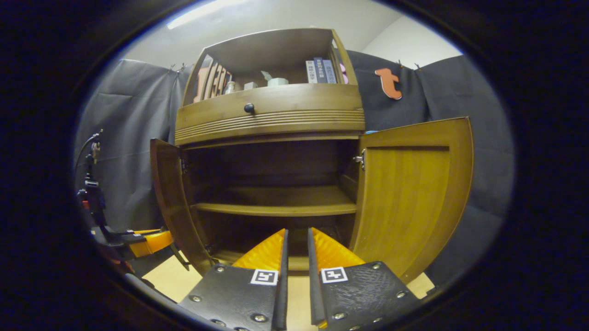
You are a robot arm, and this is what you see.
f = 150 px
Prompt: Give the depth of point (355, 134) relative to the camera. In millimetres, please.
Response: Around 326 millimetres

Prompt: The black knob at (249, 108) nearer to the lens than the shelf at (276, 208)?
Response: Yes

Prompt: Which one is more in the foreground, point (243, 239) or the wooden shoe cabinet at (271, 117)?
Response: The wooden shoe cabinet at (271, 117)

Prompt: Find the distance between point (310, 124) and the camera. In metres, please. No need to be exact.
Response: Around 0.32 metres

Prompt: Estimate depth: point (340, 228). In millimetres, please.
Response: Around 593 millimetres

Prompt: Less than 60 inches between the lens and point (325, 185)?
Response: Yes

